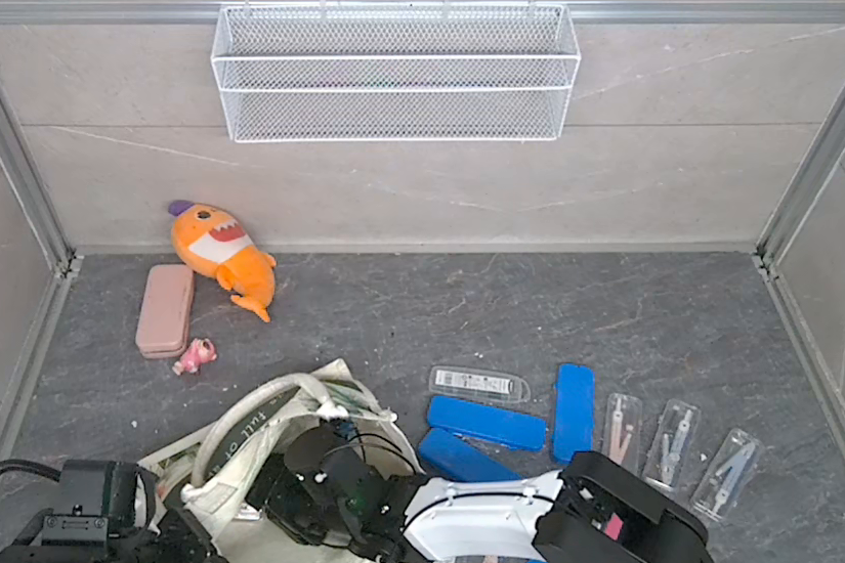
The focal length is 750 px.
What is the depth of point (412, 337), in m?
1.122
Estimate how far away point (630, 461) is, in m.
0.981
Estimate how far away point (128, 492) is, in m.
0.618
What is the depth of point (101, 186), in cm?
117.0
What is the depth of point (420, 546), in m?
0.689
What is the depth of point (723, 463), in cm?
97.9
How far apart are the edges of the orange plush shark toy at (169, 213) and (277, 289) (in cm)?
21.2
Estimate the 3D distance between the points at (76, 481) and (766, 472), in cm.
84.7
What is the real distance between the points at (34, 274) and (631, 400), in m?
0.943
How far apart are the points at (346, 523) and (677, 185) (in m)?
0.781
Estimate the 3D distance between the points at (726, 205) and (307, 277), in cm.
68.3
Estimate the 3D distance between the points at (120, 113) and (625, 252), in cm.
81.6
